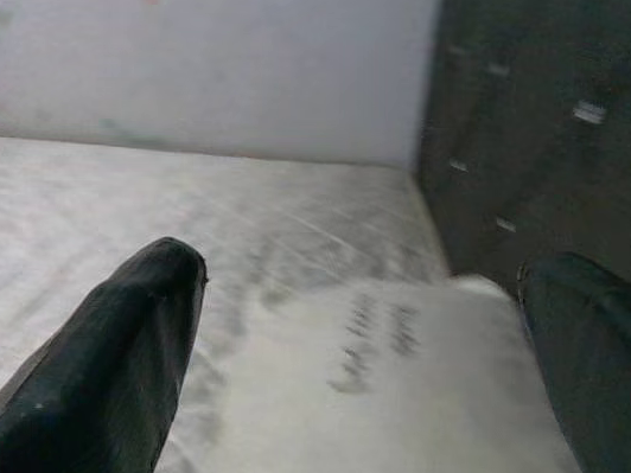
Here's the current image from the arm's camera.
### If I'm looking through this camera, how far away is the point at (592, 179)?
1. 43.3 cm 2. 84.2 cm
1

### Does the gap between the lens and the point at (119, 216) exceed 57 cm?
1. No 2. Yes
2

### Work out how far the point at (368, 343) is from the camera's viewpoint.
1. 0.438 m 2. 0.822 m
1

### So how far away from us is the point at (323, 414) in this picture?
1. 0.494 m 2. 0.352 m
2

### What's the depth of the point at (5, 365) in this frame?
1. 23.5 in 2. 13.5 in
1

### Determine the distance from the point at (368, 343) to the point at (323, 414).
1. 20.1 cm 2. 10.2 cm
2

